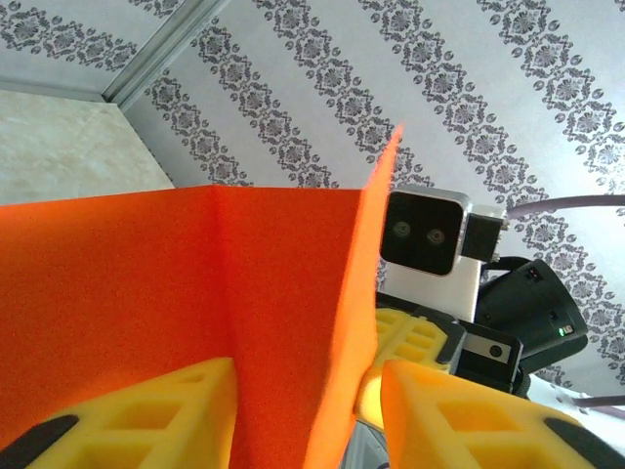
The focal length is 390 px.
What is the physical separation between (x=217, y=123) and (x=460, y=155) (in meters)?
0.438

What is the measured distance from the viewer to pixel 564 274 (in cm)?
64.7

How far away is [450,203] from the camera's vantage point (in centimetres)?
19.0

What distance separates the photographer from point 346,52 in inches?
25.01

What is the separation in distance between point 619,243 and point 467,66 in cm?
37.7

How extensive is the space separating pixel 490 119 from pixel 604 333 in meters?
0.419

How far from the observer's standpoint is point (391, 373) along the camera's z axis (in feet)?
0.279

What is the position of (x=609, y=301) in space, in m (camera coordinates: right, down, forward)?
(0.512, 0.107, 0.640)

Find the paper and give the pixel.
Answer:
[195,293]

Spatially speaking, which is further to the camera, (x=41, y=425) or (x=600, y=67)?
(x=600, y=67)

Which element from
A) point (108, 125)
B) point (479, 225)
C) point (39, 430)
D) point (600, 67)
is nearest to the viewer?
point (39, 430)

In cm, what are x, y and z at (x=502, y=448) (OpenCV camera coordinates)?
(3.1, 3.3, 5.9)

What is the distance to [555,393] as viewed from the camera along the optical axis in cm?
33.6

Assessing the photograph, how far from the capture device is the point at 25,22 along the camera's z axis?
1.620ft

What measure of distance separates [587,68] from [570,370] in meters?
0.508

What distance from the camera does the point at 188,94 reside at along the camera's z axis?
0.721 metres

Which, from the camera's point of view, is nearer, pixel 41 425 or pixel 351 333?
pixel 41 425

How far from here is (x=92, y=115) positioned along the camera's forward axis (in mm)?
627
